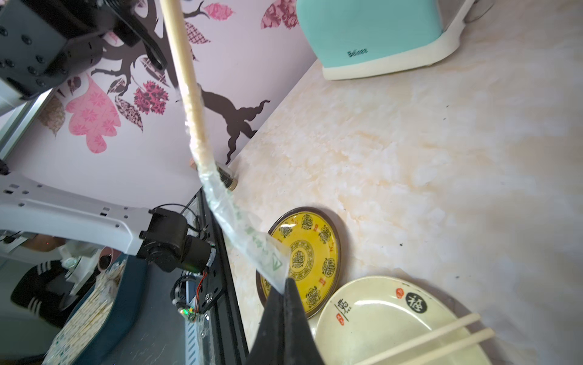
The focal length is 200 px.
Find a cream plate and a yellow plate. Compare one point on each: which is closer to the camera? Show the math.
Cream plate: at (379, 311), depth ≈ 21.2 cm
Yellow plate: at (304, 230), depth ≈ 32.9 cm
Comparison: 21.2 < 32.9
Closer to the camera: cream plate
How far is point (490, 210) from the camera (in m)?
0.20
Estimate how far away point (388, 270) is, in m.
0.23
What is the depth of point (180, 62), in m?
0.07
